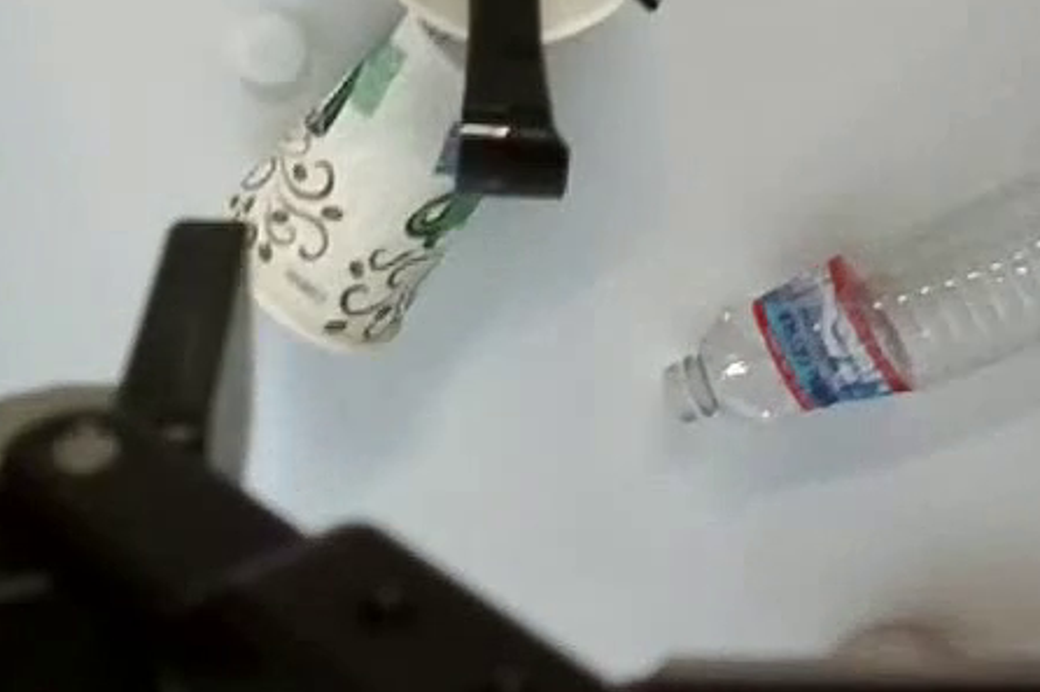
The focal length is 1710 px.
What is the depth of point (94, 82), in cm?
66.5
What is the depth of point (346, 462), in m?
0.792
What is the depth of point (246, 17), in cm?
64.7
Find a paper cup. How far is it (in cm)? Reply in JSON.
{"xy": [355, 208], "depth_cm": 61.2}
